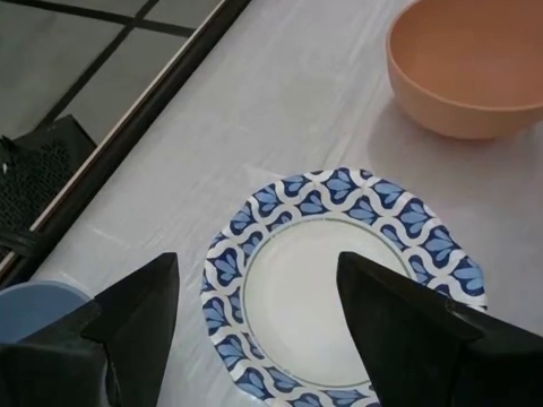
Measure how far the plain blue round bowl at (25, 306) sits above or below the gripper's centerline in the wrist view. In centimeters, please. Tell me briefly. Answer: That's 11.2 cm down, gripper frame.
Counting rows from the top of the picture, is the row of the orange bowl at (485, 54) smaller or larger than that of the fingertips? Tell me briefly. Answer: The row number is smaller for the orange bowl at (485, 54).
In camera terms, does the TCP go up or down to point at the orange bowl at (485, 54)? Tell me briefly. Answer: Up in the wrist-cam view.
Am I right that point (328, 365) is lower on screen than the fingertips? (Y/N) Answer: Y.
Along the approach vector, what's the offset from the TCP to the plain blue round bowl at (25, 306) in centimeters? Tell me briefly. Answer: Around 13.9 cm forward.
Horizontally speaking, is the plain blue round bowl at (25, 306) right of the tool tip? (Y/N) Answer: N.
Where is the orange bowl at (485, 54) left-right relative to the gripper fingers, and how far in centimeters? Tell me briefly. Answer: About 24.2 cm right, I think.
